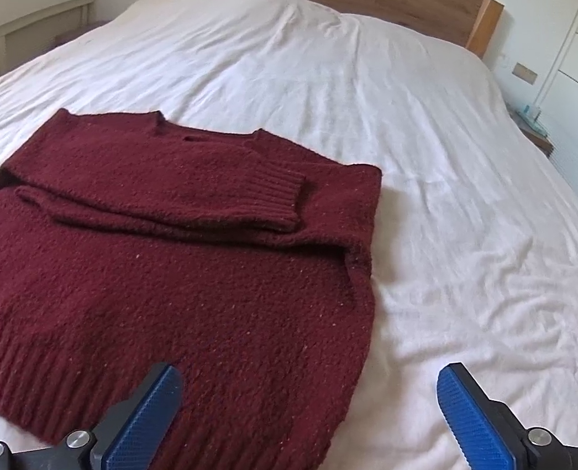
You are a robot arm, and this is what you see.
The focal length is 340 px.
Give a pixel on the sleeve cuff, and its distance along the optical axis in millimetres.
[277, 191], 374 millimeters
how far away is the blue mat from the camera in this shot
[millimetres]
I don't see any blue mat in this image.
